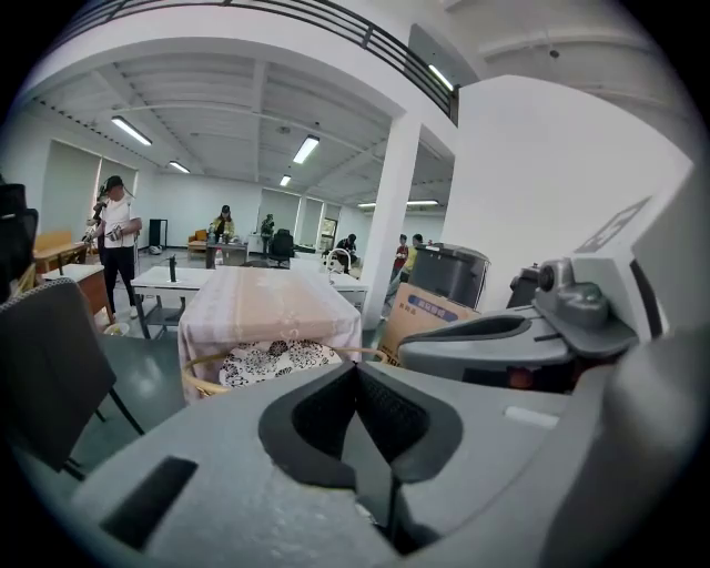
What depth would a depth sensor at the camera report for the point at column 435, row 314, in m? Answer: About 1.06 m
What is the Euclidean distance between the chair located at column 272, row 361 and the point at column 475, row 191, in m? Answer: About 2.39 m
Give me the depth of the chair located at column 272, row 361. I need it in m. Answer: About 0.53 m
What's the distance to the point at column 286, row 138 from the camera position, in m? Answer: About 2.34 m
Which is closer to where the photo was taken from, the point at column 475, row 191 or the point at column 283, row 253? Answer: The point at column 475, row 191
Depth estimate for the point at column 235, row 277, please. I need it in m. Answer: About 0.72 m
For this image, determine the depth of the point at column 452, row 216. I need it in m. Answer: About 1.84 m
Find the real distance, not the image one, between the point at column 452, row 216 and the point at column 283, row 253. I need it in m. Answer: About 3.85 m
